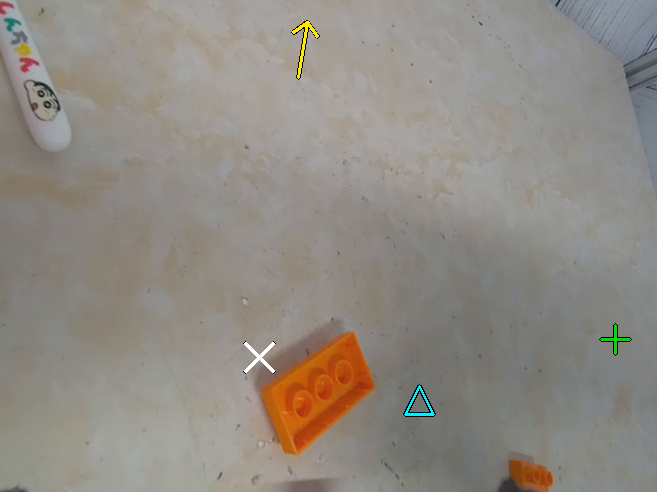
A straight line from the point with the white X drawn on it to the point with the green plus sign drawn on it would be 43.1 cm long.
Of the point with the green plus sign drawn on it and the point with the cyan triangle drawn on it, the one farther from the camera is the point with the green plus sign drawn on it.
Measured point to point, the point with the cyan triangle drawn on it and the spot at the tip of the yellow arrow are 24.2 cm apart.
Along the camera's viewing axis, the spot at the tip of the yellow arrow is 33.1 cm out.
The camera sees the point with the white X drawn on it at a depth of 24.3 cm.
